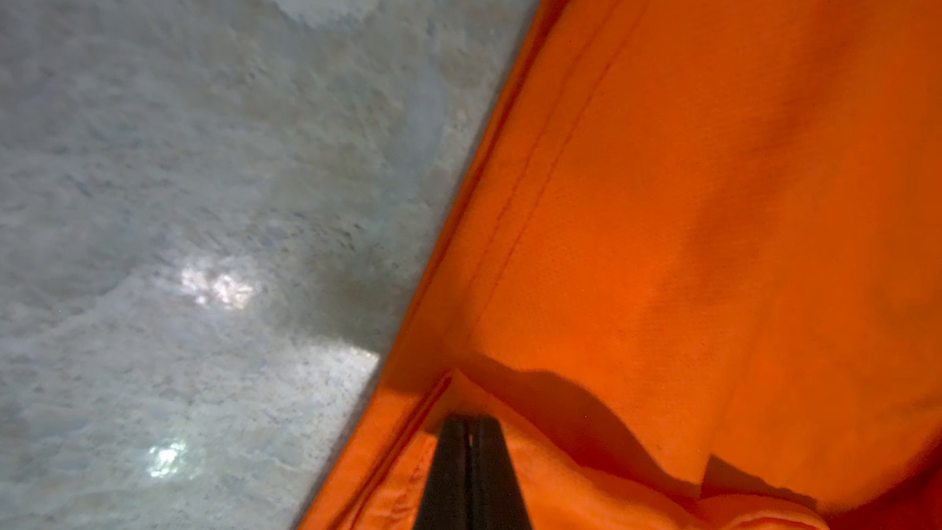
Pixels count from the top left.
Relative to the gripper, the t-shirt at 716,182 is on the right.
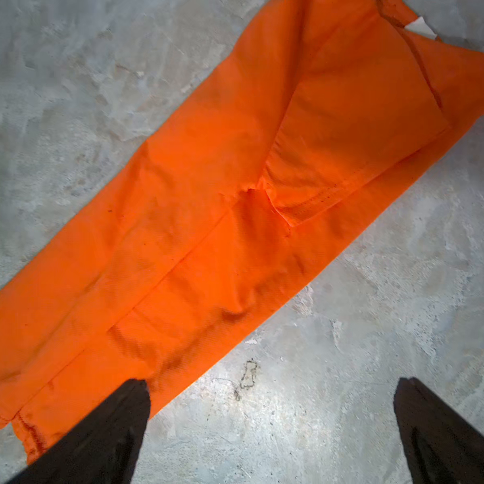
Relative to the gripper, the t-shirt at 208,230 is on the left.
